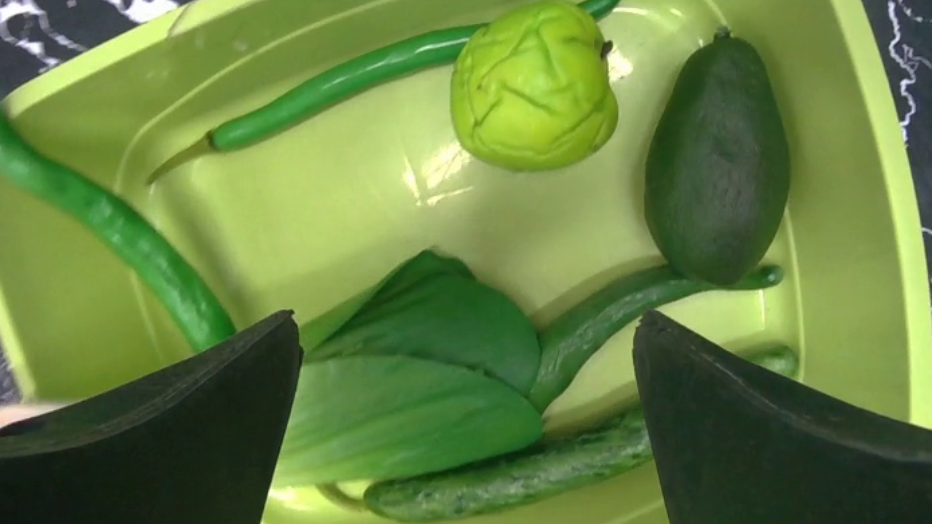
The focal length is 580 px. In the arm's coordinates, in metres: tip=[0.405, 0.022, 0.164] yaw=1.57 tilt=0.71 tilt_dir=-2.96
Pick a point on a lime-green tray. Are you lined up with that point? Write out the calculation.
Lime-green tray: pixel (889, 256)
Spot straight below the gripper: (510, 237)
Gap right in the image ≈ 0.139 m
Gap up in the image ≈ 0.006 m, after correcting for the viewing angle (in raw pixels, the point is below the landing spot)
Image right, in the arm's axes = (cos(yaw), sin(yaw)) = (cos(1.57), sin(1.57)) = (0.001, 1.000)
Image up, in the arm's axes = (-sin(yaw), cos(yaw)) = (-1.000, 0.001)
Move = gap right × image right + gap up × image up = 0.139 × (0.001, 1.000) + 0.006 × (-1.000, 0.001) = (-0.006, 0.139) m
Target = tip + move = (0.405, 0.022) + (-0.006, 0.139) = (0.399, 0.161) m
Distance to move = √((-0.006)² + 0.139²) = 0.139 m
Lined up (within 0.02 m)? 0.139 ≥ 0.02, so no
